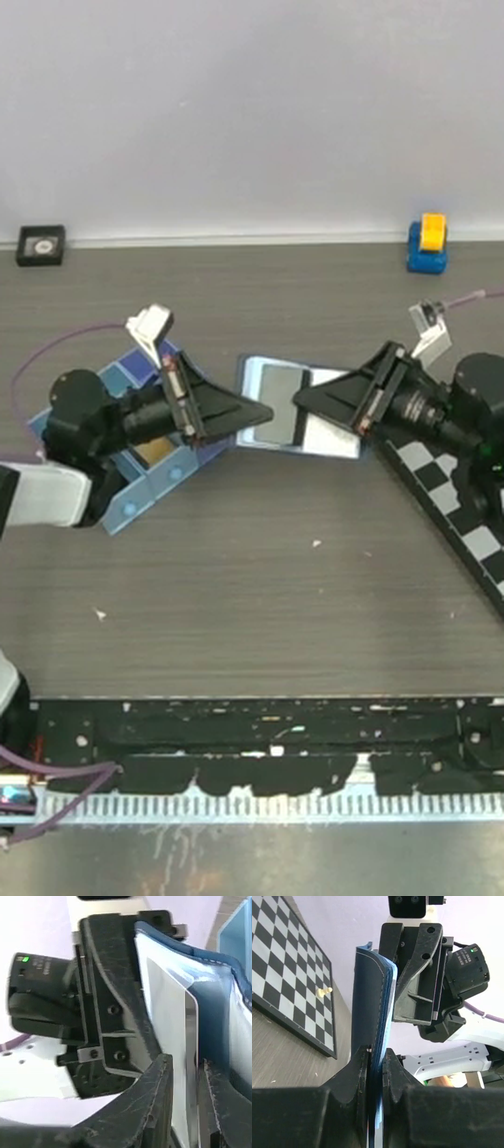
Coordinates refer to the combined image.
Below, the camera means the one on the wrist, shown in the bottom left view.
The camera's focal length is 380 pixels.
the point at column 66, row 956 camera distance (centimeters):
75.4
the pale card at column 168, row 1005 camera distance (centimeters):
15.1
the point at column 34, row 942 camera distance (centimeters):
74.0
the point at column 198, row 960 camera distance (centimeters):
13.4
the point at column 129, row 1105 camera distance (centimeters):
9.3
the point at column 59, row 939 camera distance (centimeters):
74.2
